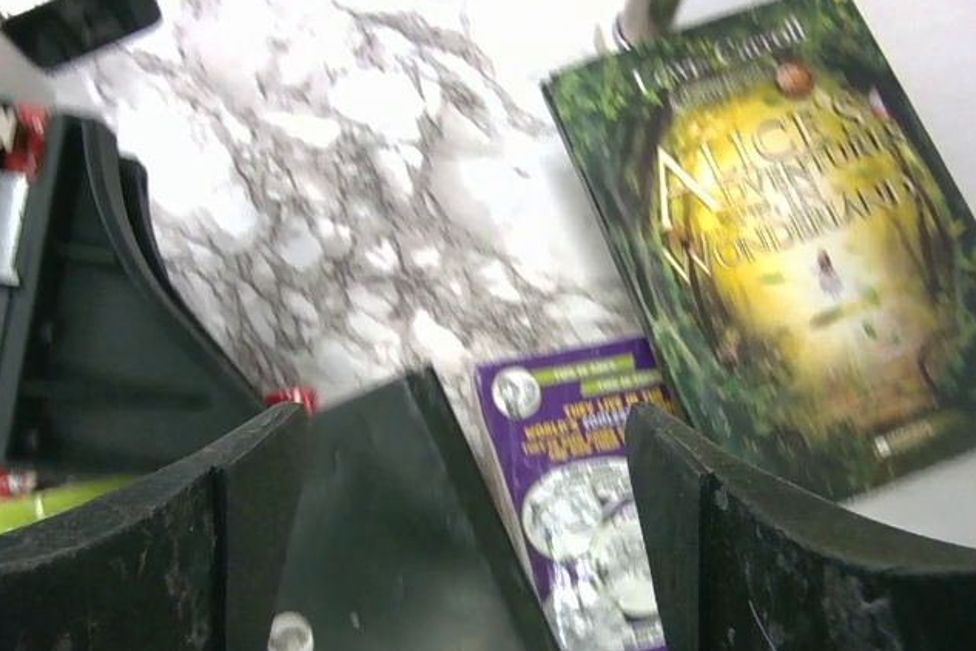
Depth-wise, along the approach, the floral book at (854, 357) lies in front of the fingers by 8.5 cm.
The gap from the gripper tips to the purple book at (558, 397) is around 18.0 cm.
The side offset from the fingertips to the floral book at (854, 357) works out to 15.7 cm right.
